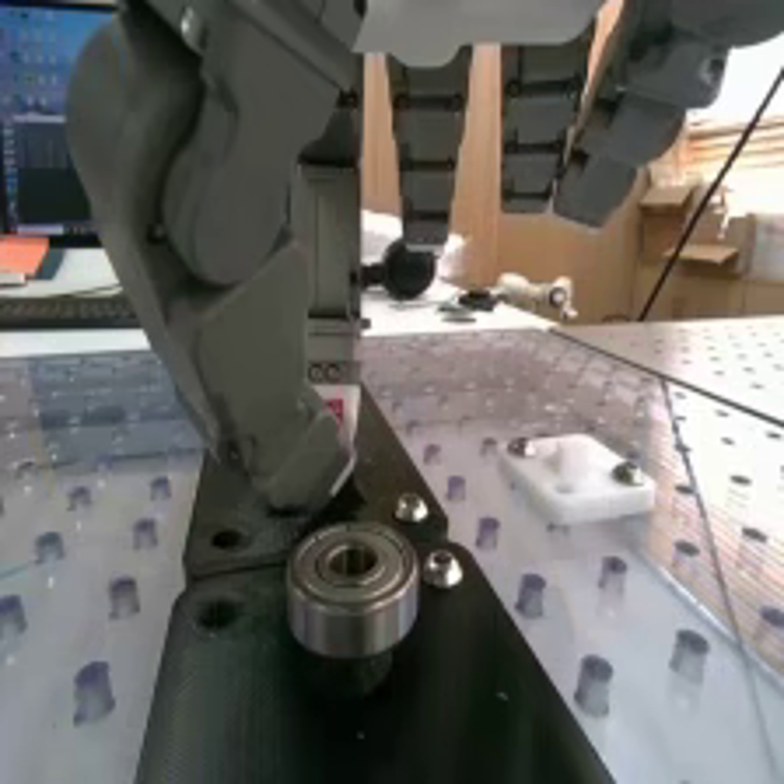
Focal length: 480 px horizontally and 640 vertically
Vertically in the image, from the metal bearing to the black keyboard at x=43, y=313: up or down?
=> Up
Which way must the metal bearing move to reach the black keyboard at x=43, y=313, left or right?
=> Left
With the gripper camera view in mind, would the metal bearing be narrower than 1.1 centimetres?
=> No
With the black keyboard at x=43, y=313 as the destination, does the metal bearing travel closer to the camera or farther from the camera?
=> Farther
